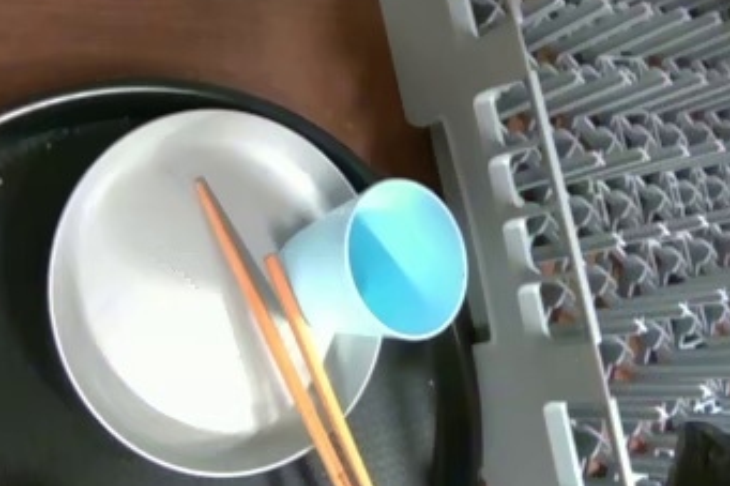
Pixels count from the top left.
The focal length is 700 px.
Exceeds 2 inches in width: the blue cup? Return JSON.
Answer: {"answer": true}
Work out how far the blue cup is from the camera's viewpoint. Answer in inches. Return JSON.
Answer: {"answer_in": 14.7}
